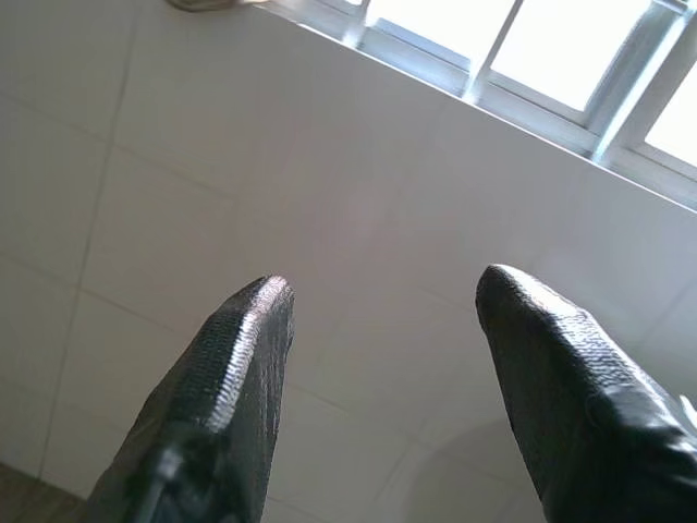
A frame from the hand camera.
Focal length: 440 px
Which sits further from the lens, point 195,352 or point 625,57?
point 625,57

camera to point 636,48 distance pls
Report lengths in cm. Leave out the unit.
51.3

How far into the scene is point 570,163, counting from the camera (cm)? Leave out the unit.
53.3

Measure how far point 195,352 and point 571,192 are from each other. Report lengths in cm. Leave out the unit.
56.4

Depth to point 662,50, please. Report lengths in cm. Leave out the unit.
49.9

